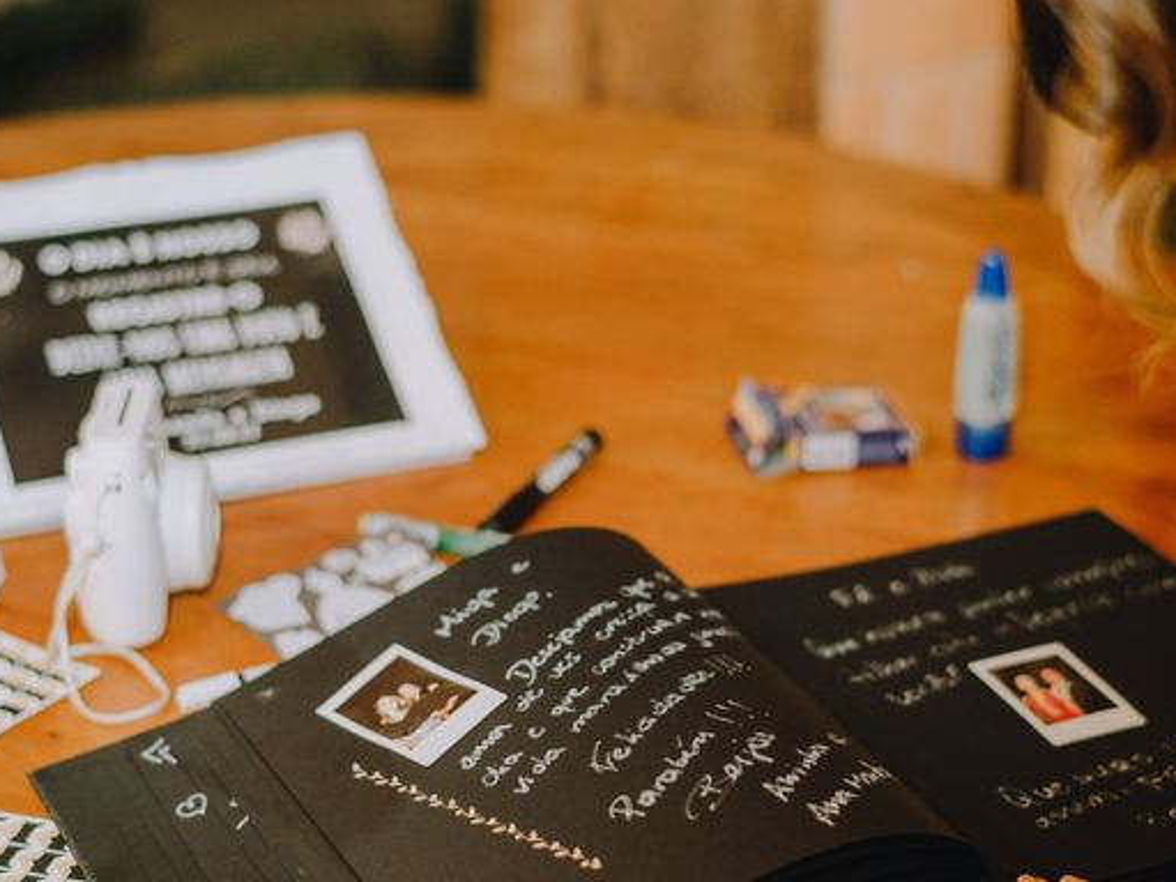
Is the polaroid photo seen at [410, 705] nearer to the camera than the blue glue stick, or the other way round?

The polaroid photo is closer to the camera.

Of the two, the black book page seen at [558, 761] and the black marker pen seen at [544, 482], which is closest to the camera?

The black book page, I think.

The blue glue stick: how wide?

About 29 mm across.

